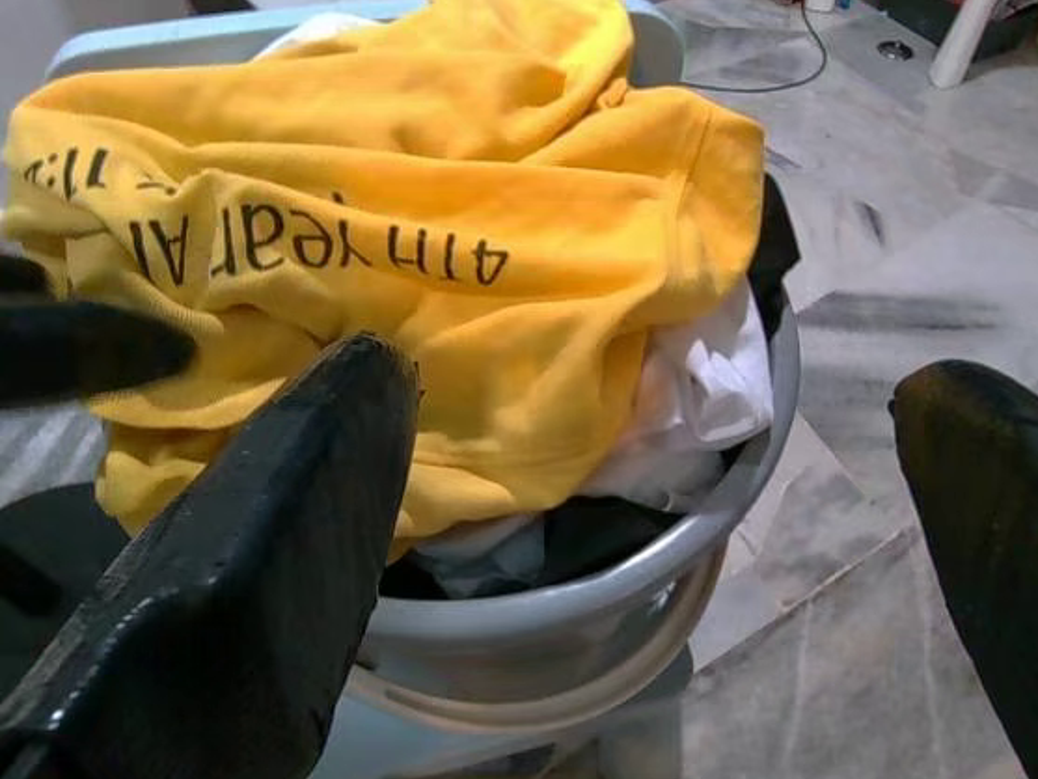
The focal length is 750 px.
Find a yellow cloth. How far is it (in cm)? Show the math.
Location: (450, 179)
Edges: (187, 330), (762, 149)
Apparent size = √((762 - 187)² + (330 - 149)²) = 603 px
Real size ≈ 24.1 cm
Depth = focal length × real size / apparent size = 750 × 24.1 / 603 = 30.0 cm
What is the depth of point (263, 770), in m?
0.066
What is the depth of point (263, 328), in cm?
28.3
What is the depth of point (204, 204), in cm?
26.9
